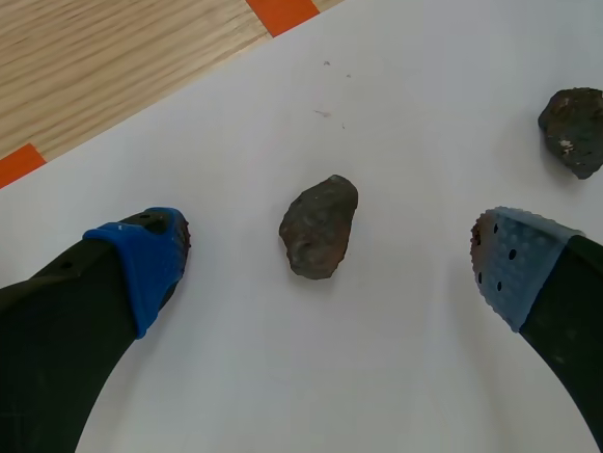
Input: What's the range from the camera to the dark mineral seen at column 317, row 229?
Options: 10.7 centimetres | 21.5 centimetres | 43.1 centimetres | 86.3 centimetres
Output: 10.7 centimetres
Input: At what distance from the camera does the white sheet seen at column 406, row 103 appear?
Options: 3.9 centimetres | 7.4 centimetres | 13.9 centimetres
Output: 13.9 centimetres
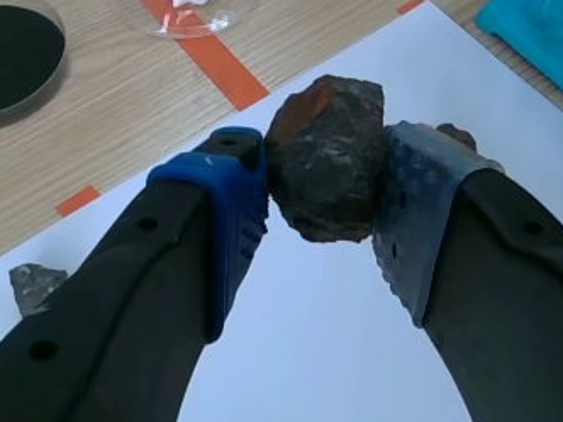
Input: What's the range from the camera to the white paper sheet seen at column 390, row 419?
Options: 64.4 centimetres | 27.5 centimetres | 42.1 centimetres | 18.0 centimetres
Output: 27.5 centimetres
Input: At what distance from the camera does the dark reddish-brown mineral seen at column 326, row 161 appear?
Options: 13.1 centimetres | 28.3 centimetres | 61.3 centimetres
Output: 13.1 centimetres
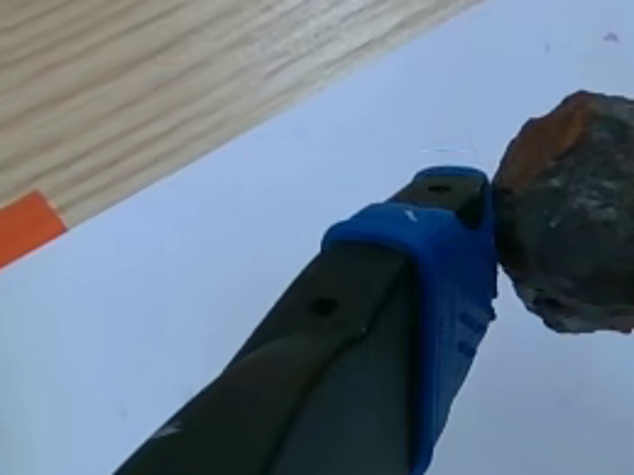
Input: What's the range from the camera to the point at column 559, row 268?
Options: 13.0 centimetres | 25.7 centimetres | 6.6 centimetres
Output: 13.0 centimetres
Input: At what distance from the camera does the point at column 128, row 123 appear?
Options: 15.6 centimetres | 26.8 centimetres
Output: 15.6 centimetres
